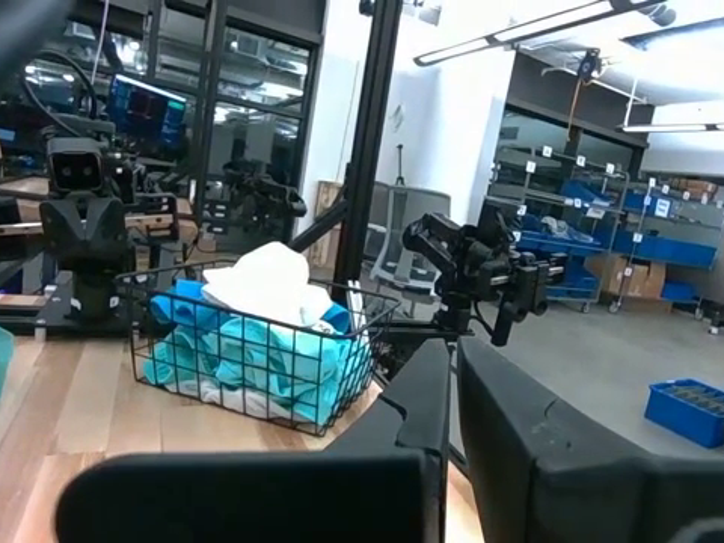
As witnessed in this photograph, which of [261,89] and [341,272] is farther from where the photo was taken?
[261,89]

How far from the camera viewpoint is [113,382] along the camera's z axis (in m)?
0.588

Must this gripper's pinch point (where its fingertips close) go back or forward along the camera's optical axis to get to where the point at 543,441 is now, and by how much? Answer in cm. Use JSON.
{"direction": "back", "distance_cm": 4.8}

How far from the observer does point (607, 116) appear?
5.251 meters

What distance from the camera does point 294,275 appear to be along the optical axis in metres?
0.647

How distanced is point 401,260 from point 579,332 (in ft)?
7.288

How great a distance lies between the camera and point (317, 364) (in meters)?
0.515

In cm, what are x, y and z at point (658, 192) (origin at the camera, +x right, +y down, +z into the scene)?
(338.4, -90.8, 523.9)

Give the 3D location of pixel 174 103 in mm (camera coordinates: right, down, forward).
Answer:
(-1246, -1128, 3413)

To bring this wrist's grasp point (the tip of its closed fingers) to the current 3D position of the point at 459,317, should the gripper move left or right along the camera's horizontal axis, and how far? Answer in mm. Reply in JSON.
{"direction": "right", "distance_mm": 170}

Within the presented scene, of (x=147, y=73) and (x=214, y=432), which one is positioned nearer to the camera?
(x=214, y=432)

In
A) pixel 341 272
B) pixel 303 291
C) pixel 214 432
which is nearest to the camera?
pixel 214 432

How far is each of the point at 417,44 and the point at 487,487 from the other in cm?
501.2

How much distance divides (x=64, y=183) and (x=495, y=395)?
69.2cm

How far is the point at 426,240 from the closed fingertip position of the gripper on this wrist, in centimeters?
80.8

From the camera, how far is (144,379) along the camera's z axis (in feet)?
1.987

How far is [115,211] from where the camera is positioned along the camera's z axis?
0.685m

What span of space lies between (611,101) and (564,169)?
0.987 metres

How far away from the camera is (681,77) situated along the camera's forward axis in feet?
15.182

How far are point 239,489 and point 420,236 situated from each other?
88.3cm

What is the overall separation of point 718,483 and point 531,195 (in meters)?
5.417

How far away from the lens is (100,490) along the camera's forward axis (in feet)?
0.121

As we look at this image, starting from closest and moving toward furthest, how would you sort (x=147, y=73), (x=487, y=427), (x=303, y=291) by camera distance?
(x=487, y=427), (x=303, y=291), (x=147, y=73)

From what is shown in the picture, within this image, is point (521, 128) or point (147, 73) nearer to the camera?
point (147, 73)

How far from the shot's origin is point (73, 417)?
505 mm

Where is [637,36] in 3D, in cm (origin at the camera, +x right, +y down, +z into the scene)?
(236.8, -202.3, 396.4)

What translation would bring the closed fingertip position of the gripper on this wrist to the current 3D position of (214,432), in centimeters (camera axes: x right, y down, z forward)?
(-17.0, 14.4, 40.5)
